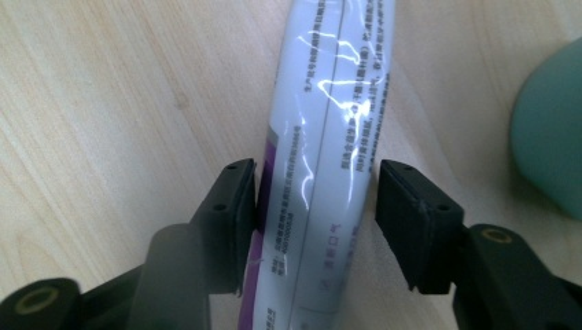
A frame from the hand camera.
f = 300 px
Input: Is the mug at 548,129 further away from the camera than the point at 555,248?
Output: No.
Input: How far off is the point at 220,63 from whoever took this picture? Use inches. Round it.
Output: 5 in.
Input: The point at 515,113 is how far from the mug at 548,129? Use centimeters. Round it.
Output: 2 cm.
